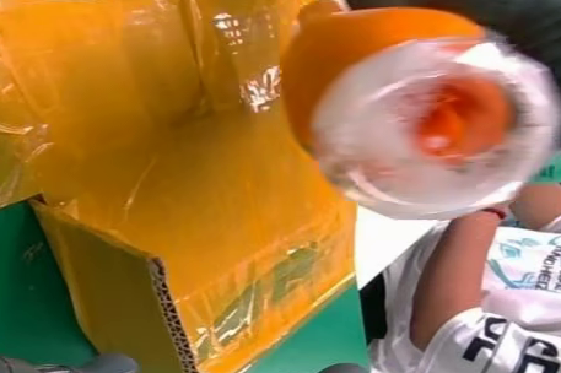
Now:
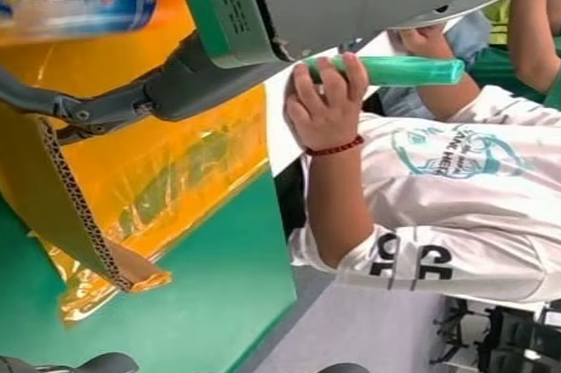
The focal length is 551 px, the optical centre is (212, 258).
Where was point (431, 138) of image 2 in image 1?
[527, 250]
